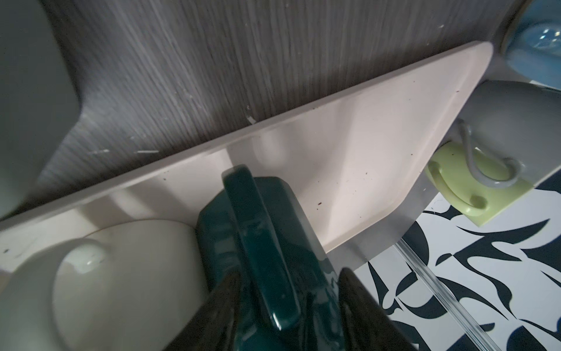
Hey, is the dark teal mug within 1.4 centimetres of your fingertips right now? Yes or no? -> no
